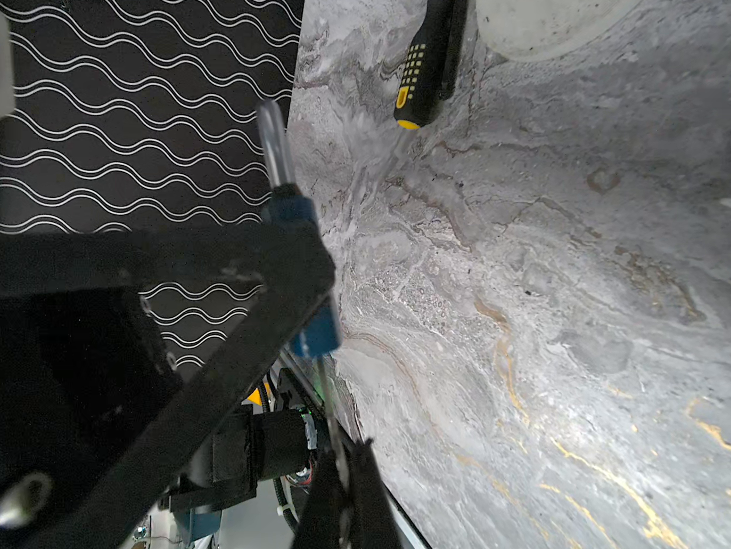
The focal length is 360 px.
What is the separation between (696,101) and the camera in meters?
0.15

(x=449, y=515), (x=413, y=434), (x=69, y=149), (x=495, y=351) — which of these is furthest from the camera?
(x=69, y=149)

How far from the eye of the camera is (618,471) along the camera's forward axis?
0.566 feet

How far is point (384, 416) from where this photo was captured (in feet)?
1.03

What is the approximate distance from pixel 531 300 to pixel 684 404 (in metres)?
0.07

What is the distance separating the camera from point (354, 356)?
1.174ft

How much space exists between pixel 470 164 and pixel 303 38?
1.303 ft

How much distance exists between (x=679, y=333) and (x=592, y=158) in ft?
0.28

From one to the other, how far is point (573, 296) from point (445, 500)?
15.8 cm

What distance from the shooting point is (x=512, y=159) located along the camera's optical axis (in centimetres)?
22.1

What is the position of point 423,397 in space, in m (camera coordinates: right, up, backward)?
(0.043, -0.087, -0.276)

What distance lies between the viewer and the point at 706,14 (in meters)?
0.15

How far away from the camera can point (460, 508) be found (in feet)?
0.80

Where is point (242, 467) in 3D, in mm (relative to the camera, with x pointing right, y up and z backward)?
(-117, -170, -337)

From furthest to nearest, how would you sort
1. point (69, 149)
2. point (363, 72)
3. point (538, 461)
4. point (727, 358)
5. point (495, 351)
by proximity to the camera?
point (69, 149) → point (363, 72) → point (495, 351) → point (538, 461) → point (727, 358)

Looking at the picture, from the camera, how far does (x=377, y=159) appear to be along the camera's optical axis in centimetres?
34.1

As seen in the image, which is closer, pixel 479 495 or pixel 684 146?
pixel 684 146

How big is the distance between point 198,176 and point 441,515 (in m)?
0.53

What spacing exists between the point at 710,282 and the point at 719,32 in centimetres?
9.3

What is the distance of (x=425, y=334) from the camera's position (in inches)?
10.91

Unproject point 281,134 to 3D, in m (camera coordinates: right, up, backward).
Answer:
(-0.021, 0.033, -0.087)

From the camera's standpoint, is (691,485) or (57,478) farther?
(691,485)

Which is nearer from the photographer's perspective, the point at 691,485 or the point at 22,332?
the point at 22,332
